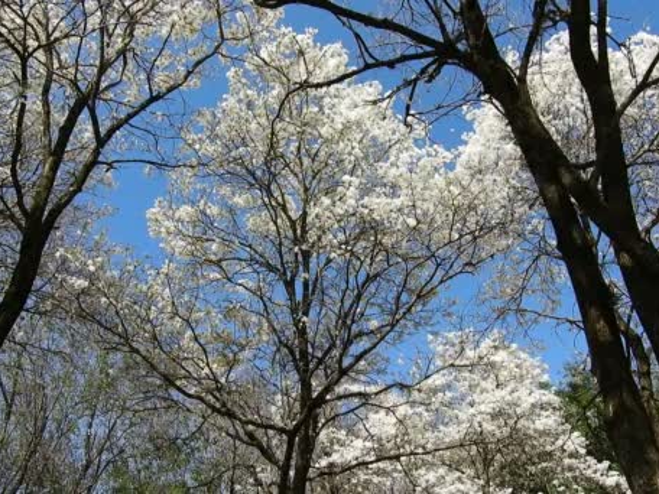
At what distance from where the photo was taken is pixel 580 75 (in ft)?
11.2

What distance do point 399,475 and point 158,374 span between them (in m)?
8.47

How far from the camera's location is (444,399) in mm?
11713

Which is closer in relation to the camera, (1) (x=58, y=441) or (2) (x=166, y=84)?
(2) (x=166, y=84)

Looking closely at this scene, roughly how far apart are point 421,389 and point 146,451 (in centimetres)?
886

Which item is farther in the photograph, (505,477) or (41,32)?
(505,477)

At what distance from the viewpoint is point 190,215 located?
32.9 ft

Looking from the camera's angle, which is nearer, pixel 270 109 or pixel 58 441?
pixel 270 109

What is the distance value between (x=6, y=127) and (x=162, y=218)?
3.81 meters

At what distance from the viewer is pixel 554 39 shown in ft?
32.4

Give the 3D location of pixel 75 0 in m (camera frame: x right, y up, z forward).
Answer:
(-1.83, 1.77, 5.35)

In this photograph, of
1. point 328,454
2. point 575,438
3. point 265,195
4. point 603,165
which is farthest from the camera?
point 575,438

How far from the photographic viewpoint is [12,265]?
7.03 metres

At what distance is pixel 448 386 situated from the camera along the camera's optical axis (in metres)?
16.6

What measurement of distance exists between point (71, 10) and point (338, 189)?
456 cm

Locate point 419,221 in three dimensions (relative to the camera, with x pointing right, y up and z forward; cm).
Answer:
(105, 29, 870)

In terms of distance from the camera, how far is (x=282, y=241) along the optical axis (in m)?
9.20

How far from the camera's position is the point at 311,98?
10.1 m

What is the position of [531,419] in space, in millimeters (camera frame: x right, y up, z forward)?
(4490, -3848, 16688)

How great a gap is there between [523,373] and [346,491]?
6008 mm

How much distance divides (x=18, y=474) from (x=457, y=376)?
30.1ft

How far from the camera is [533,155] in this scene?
337 centimetres

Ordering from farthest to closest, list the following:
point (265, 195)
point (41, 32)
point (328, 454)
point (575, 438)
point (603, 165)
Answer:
point (575, 438) → point (328, 454) → point (265, 195) → point (41, 32) → point (603, 165)
